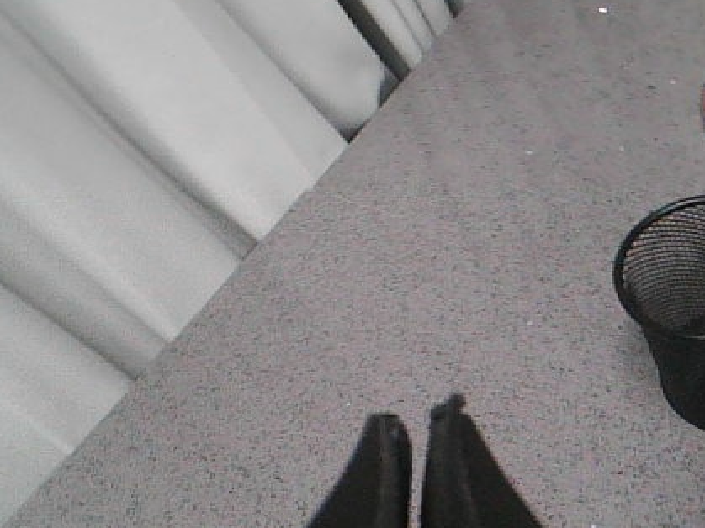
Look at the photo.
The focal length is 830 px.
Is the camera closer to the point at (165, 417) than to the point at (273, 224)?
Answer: Yes.
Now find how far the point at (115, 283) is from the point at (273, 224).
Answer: 15.2 centimetres.
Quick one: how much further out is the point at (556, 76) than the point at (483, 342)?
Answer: 14.9 centimetres.
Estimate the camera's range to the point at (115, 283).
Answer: 63.5 centimetres.
